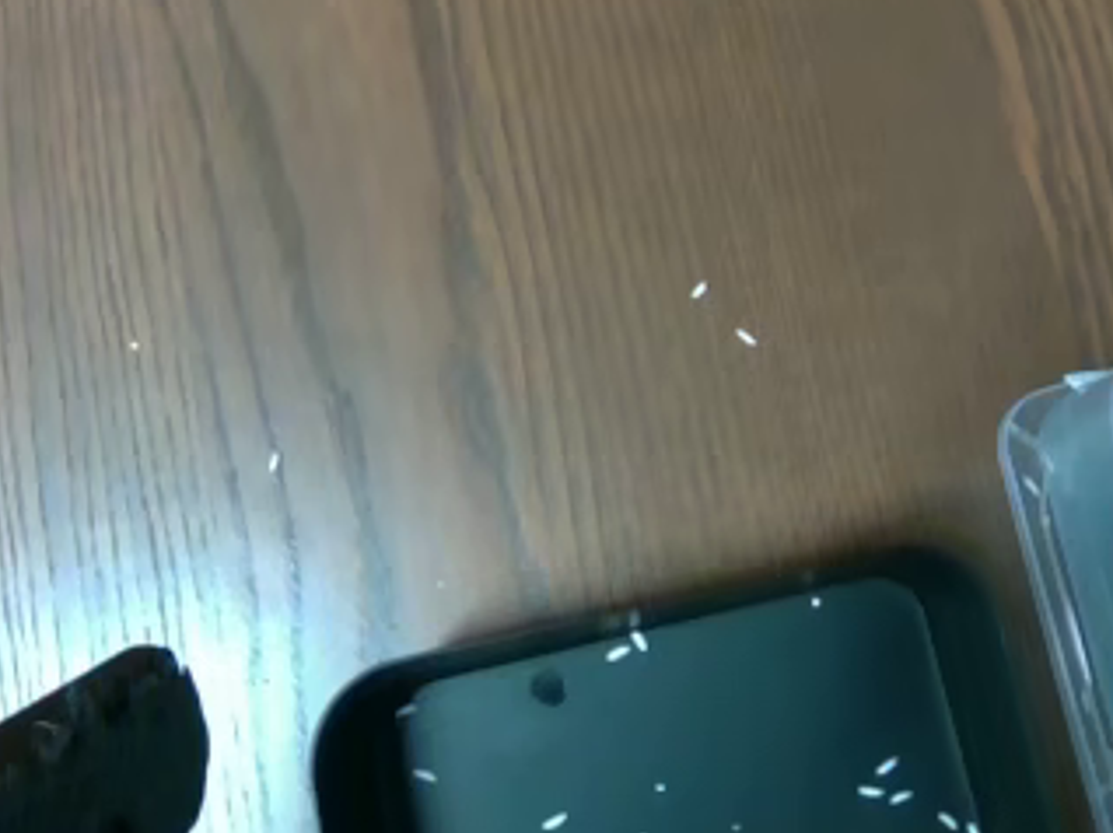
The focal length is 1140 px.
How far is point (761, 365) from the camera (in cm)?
35.8
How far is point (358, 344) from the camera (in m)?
0.350
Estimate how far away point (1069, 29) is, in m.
0.391
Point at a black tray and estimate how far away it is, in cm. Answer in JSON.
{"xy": [586, 771], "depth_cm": 32.7}
